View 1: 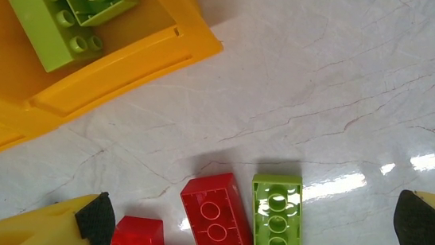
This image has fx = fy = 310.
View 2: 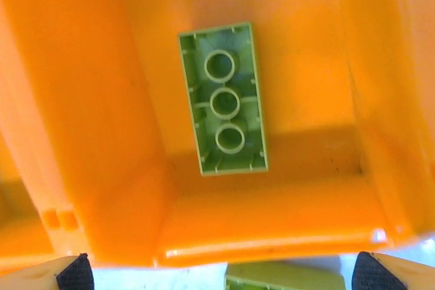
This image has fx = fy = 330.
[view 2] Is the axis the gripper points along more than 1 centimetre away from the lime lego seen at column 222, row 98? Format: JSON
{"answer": true}
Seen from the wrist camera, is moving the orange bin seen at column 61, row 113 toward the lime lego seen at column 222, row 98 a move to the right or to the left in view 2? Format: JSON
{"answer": "right"}
